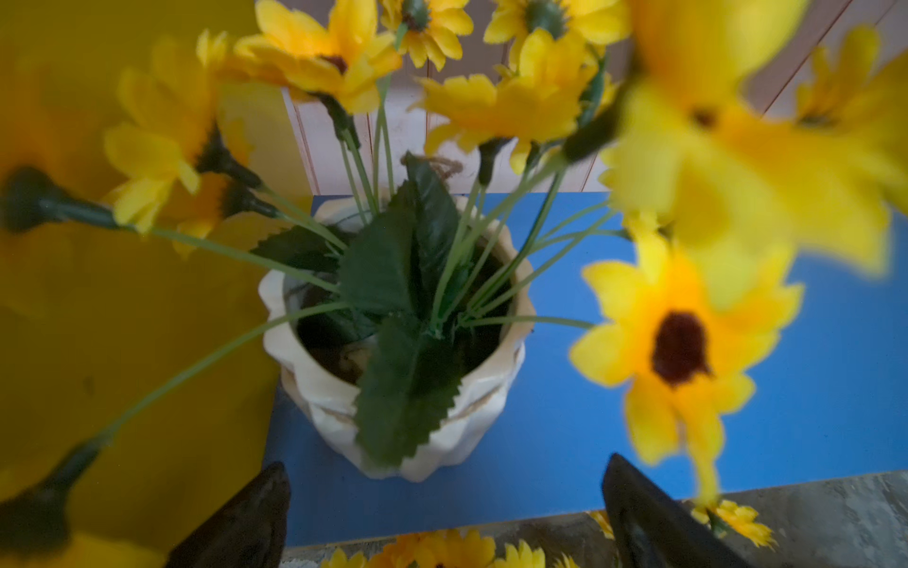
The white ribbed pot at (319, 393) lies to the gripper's left.
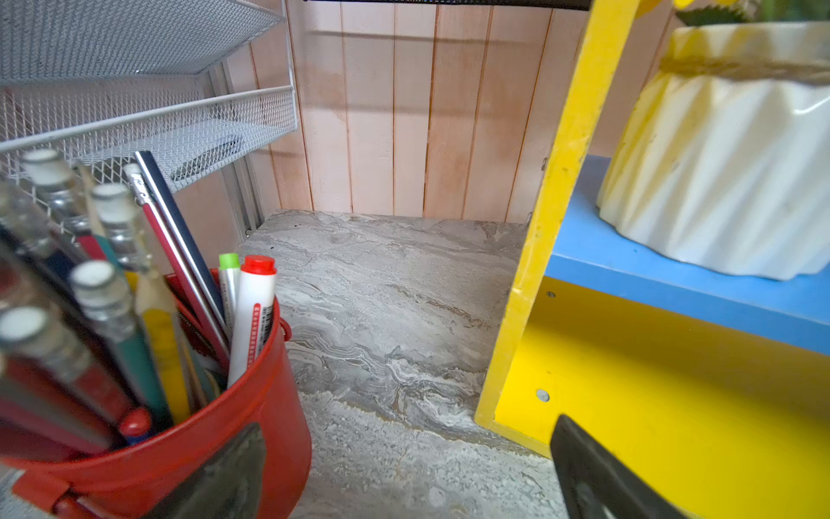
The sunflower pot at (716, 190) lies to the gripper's right.
